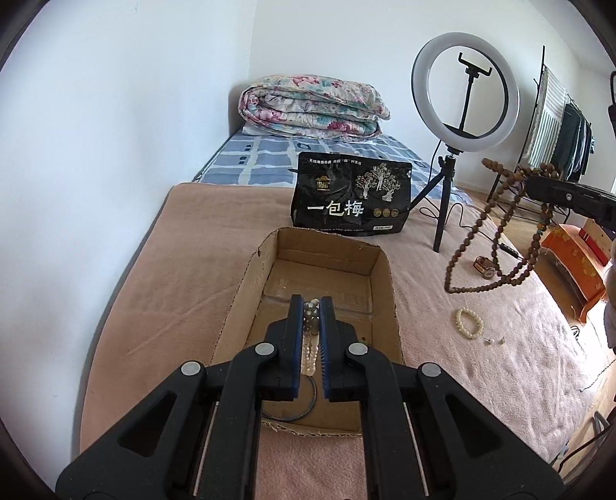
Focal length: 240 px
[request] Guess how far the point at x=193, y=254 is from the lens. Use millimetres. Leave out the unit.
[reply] 363
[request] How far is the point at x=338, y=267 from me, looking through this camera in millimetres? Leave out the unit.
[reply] 371
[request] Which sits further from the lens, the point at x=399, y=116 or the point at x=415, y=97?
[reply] point at x=399, y=116
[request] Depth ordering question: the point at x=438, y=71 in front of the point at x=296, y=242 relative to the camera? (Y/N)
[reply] N.
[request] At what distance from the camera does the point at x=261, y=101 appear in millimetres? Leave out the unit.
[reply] 934
